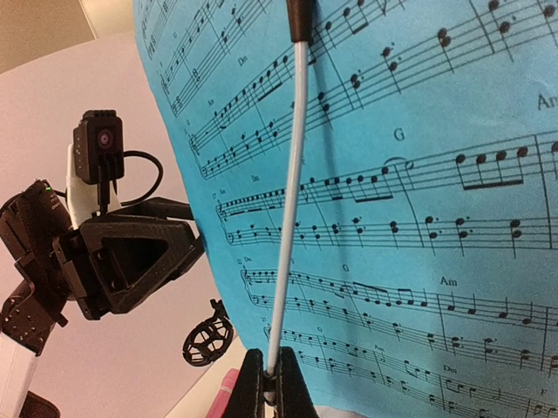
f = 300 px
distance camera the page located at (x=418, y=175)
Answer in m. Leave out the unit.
0.071
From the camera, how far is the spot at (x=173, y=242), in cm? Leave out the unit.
15.8
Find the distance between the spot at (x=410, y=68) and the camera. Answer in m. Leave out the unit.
0.060
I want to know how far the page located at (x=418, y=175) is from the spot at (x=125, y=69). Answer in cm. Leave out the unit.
84.3
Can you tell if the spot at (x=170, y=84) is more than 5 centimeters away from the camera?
Yes
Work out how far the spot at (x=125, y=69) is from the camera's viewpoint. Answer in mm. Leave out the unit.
687
